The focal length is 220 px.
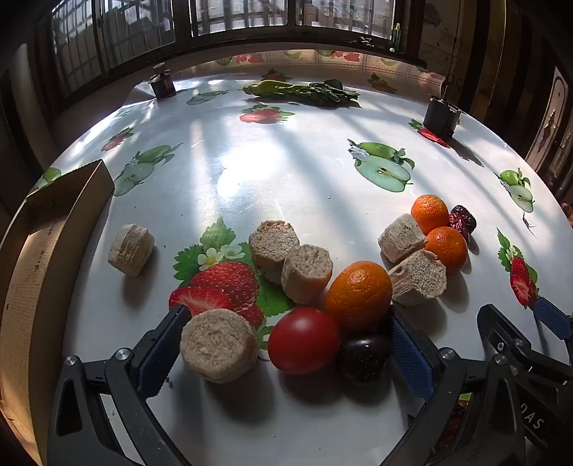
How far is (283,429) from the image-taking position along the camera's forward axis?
0.08 m

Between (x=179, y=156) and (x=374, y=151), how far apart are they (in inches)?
8.36

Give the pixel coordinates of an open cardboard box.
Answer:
(54, 233)

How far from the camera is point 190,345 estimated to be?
7.6 centimetres

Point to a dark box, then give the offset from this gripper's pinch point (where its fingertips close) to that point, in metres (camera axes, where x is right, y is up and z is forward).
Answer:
(441, 115), offset (0.249, 0.237, 0.113)

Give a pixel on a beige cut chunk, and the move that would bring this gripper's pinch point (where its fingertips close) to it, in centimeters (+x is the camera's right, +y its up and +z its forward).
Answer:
(218, 344), offset (-2.6, -0.5, -5.4)

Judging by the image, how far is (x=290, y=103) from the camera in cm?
30.3

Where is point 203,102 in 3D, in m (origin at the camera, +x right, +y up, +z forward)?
(-0.151, 0.256, 0.328)

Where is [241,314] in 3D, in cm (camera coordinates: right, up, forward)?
(-2.4, -3.9, 11.3)

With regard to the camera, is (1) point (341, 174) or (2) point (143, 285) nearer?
(2) point (143, 285)

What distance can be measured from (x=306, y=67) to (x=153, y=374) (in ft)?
2.00

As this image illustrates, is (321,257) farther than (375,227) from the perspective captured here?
No

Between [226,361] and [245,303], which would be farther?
[245,303]

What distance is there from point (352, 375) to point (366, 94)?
48.2 centimetres

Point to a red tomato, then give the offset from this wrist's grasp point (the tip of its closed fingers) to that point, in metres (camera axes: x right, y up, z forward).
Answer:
(304, 341), offset (0.008, -0.005, -0.048)

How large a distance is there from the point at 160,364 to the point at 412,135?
1.183ft

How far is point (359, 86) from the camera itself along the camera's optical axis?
0.41m

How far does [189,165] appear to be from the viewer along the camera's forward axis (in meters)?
0.20

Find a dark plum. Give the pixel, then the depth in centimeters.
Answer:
[365,357], 8.3 centimeters

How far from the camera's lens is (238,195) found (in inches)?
6.57

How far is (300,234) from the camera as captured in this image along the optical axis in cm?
14.4

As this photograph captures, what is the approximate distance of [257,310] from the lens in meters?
0.12

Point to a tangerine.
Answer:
(358, 294)
